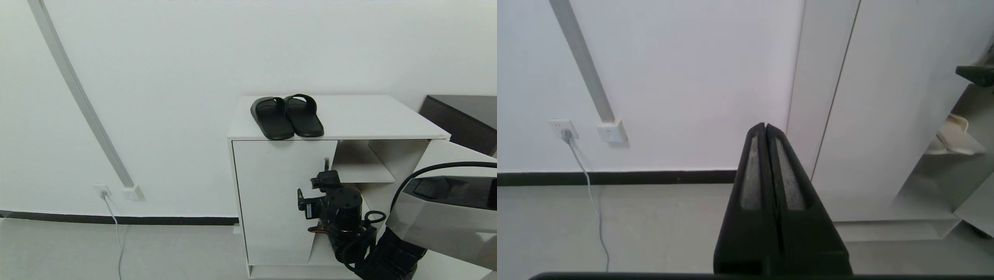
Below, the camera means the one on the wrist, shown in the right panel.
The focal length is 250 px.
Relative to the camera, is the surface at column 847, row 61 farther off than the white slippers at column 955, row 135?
no
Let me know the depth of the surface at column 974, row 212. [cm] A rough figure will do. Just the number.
64
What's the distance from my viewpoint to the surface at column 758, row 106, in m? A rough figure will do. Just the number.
0.71
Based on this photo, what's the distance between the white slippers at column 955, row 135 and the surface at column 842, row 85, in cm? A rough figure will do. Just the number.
48
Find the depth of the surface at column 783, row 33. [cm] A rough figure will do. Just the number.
59
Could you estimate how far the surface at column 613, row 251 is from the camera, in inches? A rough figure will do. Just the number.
29
